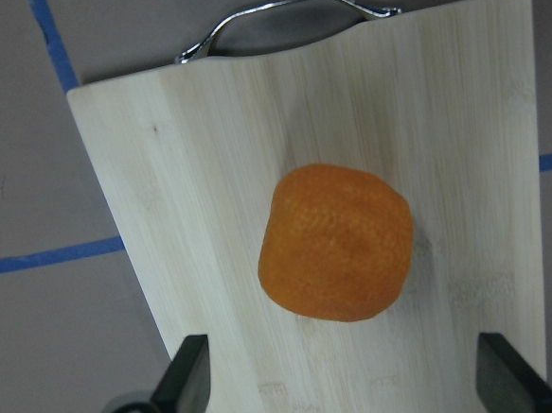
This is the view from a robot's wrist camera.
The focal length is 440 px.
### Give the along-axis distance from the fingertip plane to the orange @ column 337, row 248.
2.5 centimetres

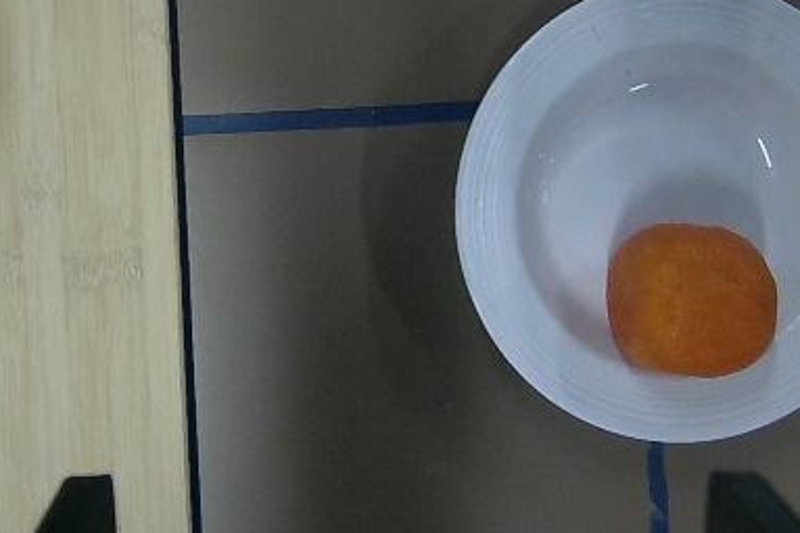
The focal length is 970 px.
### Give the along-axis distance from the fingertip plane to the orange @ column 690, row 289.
26.8 centimetres

